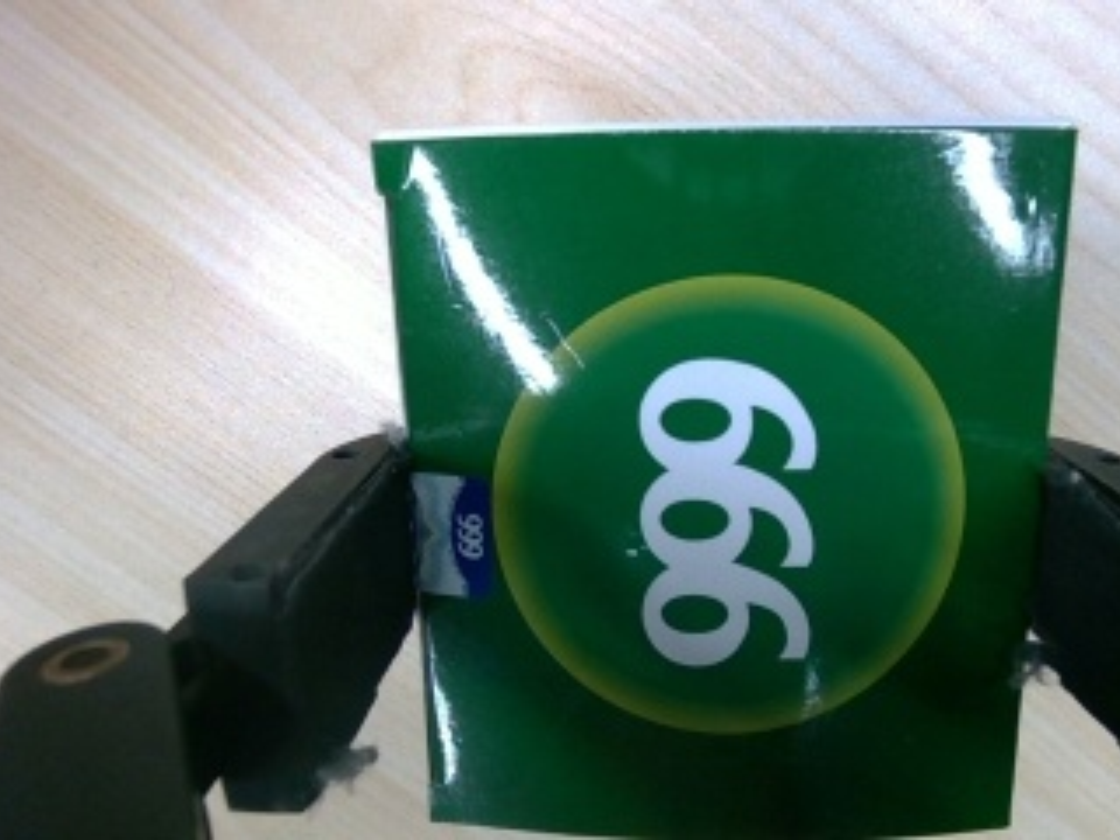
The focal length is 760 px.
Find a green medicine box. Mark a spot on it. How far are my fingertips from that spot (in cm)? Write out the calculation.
Where the fingertips would meet: pixel (702, 463), depth ≈ 11.2 cm
Green medicine box: pixel (729, 313), depth ≈ 7.4 cm
Forward = object depth - fingertip depth = 7.4 - 11.2 = -3.8 cm
Right of the fingertips ≈ 0.0 cm
Down from the fingertips ≈ -1.7 cm
Straight-line distance = sqrt(forward^2 + right^2 + down^2) = sqrt((-3.8)^2 + 0.0^2 + (-1.7)^2) = 4.2 cm
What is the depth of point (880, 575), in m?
0.08
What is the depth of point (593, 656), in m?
0.08
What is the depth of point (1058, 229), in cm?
7.1
